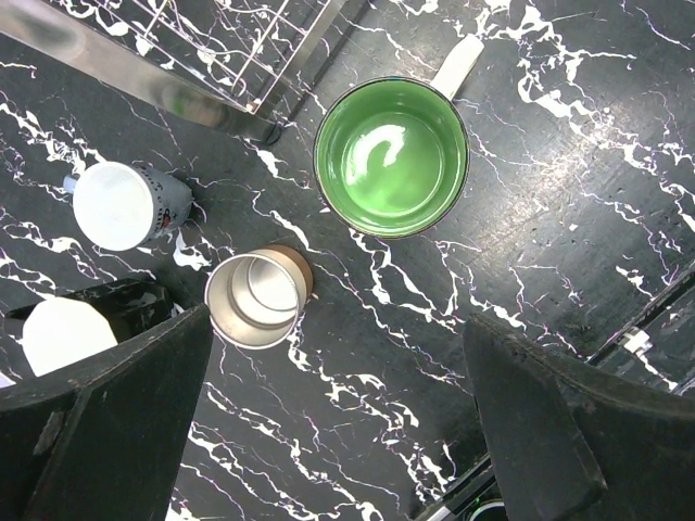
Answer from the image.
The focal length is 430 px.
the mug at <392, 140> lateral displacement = 4.6 centimeters right
